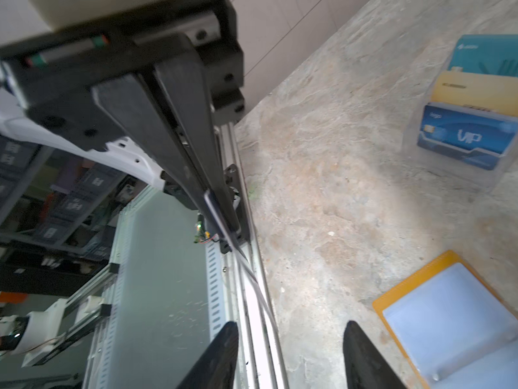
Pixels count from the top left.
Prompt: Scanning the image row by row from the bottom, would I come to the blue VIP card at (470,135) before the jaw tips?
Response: no

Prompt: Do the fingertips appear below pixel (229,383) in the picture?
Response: no

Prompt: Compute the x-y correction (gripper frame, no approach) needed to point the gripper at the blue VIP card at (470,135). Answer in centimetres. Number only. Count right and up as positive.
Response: 20.4, 4.8

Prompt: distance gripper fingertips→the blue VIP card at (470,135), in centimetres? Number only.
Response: 27.8

